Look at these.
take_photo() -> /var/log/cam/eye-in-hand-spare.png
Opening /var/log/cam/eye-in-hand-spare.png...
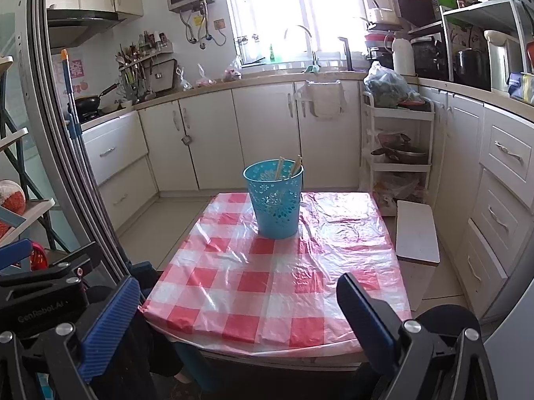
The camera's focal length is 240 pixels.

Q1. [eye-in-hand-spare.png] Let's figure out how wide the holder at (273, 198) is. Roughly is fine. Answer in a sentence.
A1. From the image, the width of the holder at (273, 198) is estimated at 11 cm.

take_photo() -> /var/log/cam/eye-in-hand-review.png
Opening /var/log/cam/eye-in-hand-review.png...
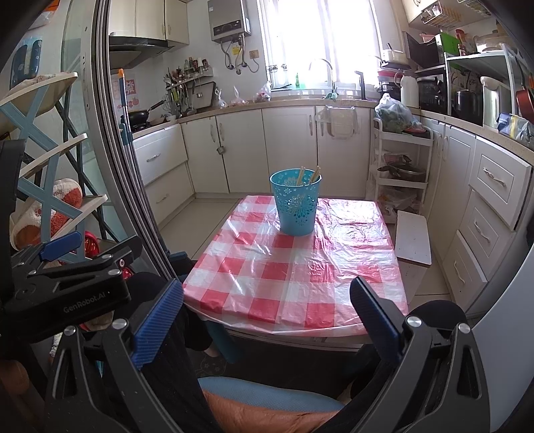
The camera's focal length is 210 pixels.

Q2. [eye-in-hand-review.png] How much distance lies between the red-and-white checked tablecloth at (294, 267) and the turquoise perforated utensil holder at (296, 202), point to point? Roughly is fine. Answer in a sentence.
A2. Going straight from the red-and-white checked tablecloth at (294, 267) to the turquoise perforated utensil holder at (296, 202) covers 16 cm.

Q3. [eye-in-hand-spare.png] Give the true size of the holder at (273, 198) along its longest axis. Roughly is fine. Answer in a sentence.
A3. Measured along its longest side, the holder at (273, 198) is about 20 cm.

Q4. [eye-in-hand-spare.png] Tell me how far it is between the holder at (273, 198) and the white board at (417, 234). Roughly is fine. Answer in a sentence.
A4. The distance separating the holder at (273, 198) and the white board at (417, 234) is roughly 60 cm.

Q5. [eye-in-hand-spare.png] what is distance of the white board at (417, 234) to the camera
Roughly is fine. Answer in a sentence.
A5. The distance between the lens and the white board at (417, 234) is 69 cm.

